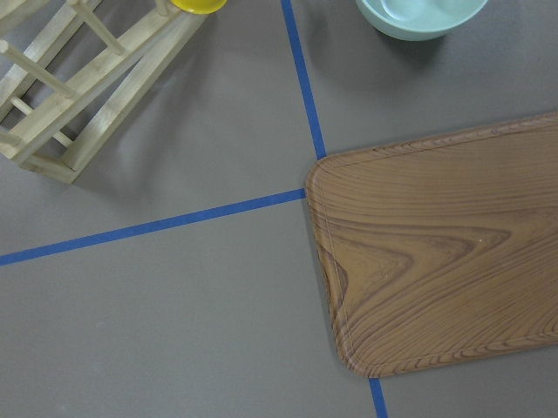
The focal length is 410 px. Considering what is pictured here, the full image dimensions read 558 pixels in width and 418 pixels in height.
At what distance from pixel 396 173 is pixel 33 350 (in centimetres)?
39.1

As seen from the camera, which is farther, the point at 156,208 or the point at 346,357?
the point at 156,208

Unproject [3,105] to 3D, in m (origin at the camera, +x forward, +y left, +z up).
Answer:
(0.404, 0.276, 0.106)

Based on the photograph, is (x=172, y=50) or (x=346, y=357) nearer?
(x=346, y=357)

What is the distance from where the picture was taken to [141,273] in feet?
1.30

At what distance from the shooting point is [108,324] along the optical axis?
15.53 inches

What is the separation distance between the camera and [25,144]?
0.31 metres

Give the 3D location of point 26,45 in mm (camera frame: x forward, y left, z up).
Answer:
(424, 266, 174)

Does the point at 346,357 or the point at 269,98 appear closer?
the point at 346,357

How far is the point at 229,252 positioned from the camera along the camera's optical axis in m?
0.40

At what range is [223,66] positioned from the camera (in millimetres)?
413

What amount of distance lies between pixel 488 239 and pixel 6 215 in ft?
1.54

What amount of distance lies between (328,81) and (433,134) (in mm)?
117

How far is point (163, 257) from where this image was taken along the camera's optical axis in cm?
39.8

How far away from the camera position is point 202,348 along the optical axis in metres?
0.39

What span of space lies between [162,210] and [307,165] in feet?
0.49

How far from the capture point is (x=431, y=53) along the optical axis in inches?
15.98

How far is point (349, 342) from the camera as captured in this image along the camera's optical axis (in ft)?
1.23

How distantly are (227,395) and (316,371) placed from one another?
0.09 meters

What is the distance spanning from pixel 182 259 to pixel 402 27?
0.965 ft

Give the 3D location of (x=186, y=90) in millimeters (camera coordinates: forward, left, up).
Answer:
(412, 95, 123)
